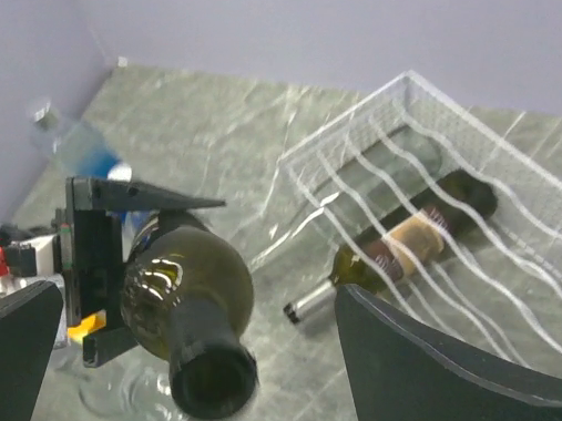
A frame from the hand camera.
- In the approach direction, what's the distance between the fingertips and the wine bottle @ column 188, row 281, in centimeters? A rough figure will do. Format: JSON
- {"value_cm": 5}
